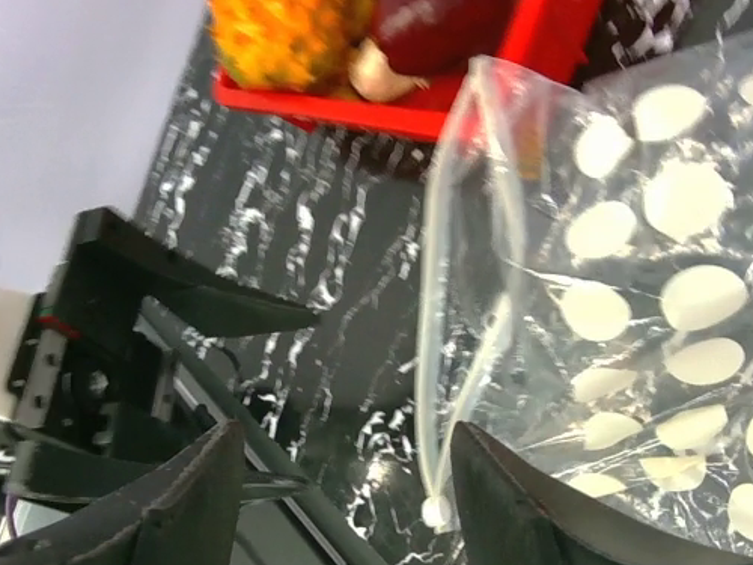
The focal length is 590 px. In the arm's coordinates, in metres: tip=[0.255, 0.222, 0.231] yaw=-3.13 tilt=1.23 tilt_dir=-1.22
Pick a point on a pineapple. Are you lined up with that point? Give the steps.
Pineapple: pixel (279, 36)
Spot straight below the gripper: (632, 456)
Error right in the image ≈ -0.160 m
Error up in the image ≈ 0.278 m
Image right, in the arm's axes = (cos(yaw), sin(yaw)) = (cos(-3.13), sin(-3.13)) = (-1.000, -0.012)
Image up, in the arm's axes = (-sin(yaw), cos(yaw)) = (0.012, -1.000)
Move = error right * image right + error up * image up = -0.160 * (-1.000, -0.012) + 0.278 * (0.012, -1.000) = (0.163, -0.276) m
Target = tip + move = (0.255, 0.222) + (0.163, -0.276) = (0.418, -0.054) m
Distance to move = sqrt(0.163^2 + (-0.276)^2) = 0.321 m
Lined up (within 0.02 m)? 0.321 >= 0.02, so no
